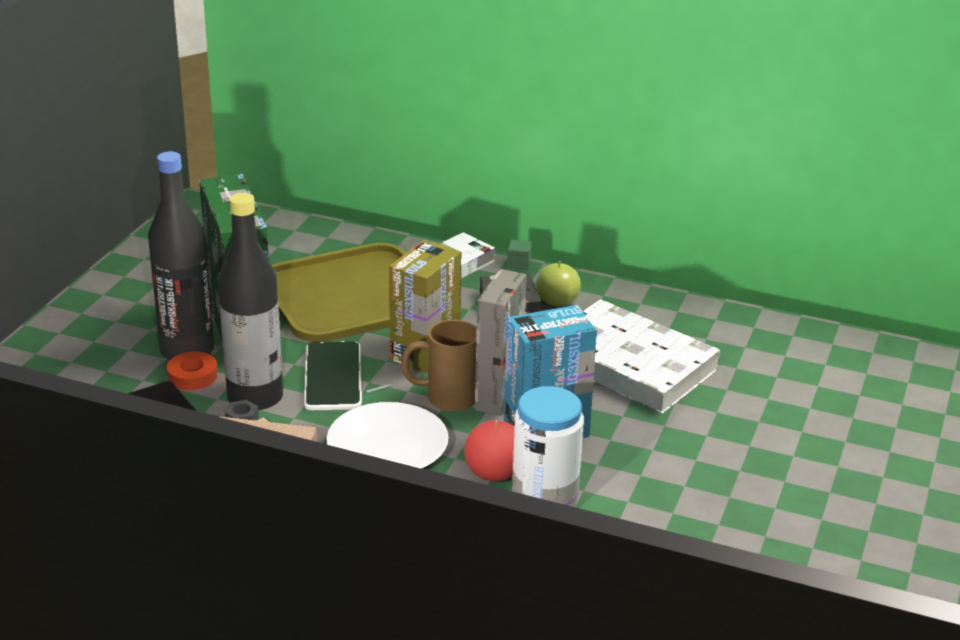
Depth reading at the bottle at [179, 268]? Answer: 2.10 m
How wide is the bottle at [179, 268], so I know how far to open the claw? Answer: 0.07 m
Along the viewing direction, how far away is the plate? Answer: 2.04 m
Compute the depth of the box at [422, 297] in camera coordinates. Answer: 2.11 m
